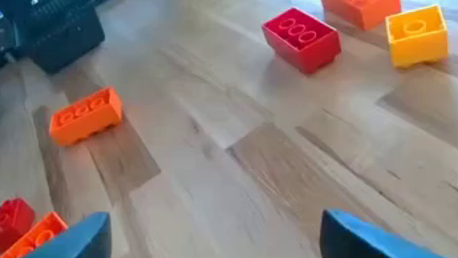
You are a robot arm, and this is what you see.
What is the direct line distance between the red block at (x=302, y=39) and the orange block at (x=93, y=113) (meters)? Approx. 0.183m.
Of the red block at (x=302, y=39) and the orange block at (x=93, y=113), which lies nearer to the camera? The red block.
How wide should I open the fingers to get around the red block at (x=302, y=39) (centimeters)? Approx. 3.7cm.
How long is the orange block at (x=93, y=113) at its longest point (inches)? Approx. 2.7in.
